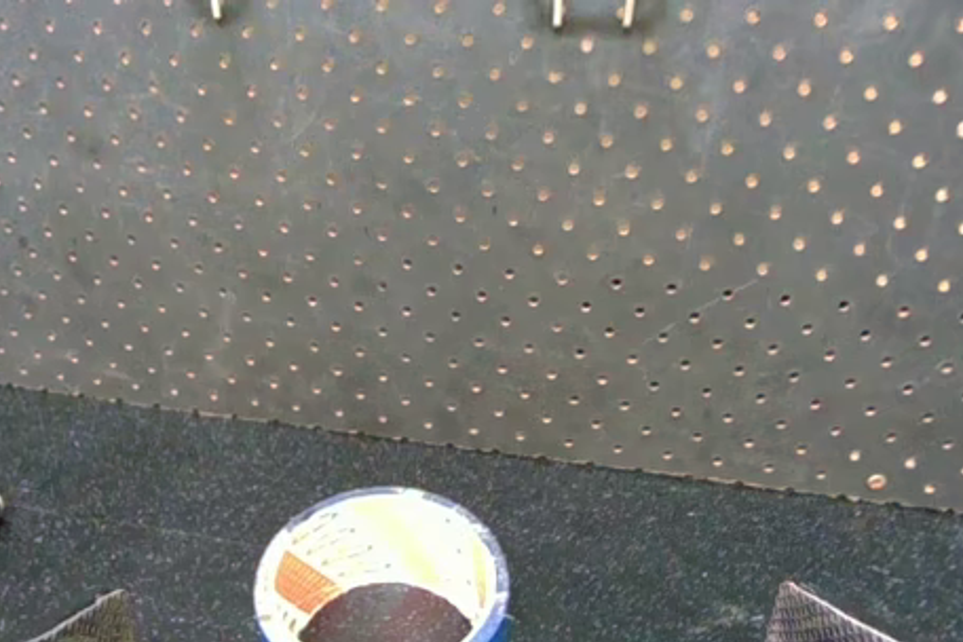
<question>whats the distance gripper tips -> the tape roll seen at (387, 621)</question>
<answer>0.193 metres</answer>
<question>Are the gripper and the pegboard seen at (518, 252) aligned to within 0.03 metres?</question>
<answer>No</answer>
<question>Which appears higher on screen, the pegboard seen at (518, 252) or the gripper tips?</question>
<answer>The pegboard seen at (518, 252)</answer>
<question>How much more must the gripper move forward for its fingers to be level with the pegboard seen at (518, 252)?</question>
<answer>0.247 metres</answer>
